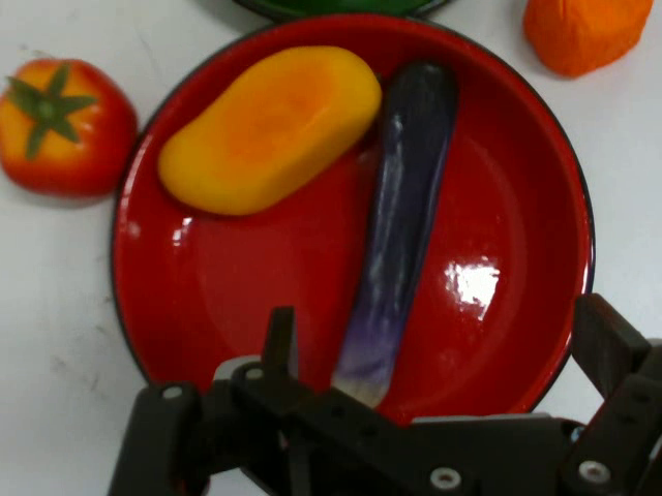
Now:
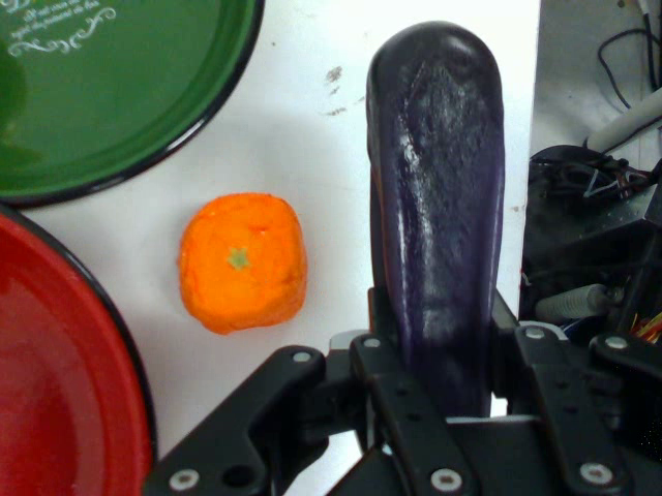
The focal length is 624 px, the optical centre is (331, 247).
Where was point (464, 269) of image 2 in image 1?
out of view
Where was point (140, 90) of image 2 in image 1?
out of view
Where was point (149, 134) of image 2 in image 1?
out of view
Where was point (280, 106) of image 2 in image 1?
out of view
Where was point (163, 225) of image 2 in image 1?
[496, 19]
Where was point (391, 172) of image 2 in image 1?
out of view
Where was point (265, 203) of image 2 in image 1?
out of view
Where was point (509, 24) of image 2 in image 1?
out of view
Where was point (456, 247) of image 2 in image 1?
out of view
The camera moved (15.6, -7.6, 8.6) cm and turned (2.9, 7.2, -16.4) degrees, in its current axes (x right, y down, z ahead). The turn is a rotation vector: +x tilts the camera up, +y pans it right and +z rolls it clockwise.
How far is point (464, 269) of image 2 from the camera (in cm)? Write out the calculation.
Same point in image 1: out of view, so can't triangulate
Depth by eye: about 16.6 cm
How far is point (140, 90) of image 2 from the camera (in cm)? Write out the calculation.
Same point in image 1: out of view, so can't triangulate
Depth by eye: about 29.6 cm
